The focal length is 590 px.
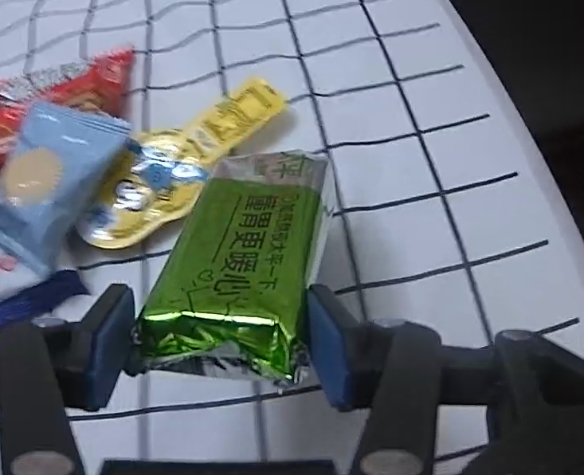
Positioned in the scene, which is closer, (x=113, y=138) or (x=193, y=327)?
(x=193, y=327)

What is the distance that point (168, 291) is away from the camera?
13.7cm

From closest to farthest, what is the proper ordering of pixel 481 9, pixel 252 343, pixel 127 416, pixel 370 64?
pixel 252 343, pixel 127 416, pixel 370 64, pixel 481 9

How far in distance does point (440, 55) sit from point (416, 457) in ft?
0.943

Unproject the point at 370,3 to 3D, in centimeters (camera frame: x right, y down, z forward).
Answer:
(5.1, -14.4, 34.8)

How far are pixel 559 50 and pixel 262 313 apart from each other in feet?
2.448

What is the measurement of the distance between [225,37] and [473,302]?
0.729 ft

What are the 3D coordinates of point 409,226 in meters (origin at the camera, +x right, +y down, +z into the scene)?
(0.052, -0.004, 0.259)

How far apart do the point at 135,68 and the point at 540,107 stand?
0.528m

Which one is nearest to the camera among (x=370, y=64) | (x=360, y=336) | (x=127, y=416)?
(x=360, y=336)

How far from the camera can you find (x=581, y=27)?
737mm

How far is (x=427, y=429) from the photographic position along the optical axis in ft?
0.227

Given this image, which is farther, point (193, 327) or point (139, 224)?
point (139, 224)

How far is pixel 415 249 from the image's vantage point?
0.253 m

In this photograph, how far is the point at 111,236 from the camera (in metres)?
0.271

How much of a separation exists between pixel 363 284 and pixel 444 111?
0.343 feet

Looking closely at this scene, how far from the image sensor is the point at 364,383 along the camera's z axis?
0.326ft

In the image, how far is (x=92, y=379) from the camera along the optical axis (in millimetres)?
96

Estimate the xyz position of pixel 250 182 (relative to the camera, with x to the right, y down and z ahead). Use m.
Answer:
(-0.012, -0.016, 0.173)

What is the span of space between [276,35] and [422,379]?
0.300m

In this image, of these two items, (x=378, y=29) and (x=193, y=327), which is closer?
(x=193, y=327)

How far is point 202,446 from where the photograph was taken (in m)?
0.222

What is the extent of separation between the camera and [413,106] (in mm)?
296
